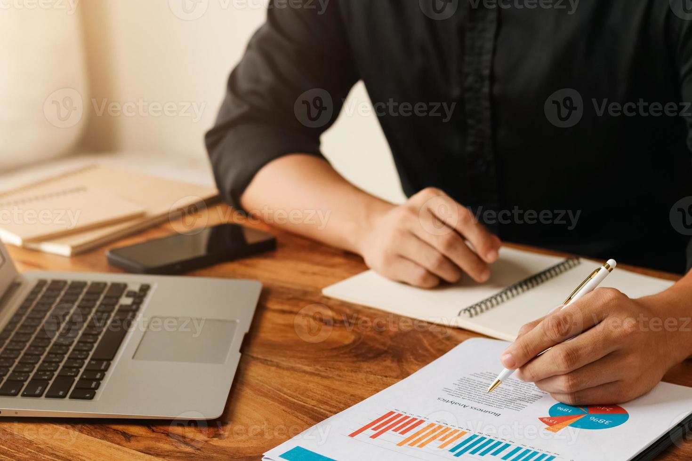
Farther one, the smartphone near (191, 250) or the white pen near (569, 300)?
The smartphone
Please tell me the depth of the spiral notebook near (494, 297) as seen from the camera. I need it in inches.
33.4 in
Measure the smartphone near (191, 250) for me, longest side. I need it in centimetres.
14.6 cm
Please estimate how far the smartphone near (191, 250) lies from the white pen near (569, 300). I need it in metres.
0.361 m
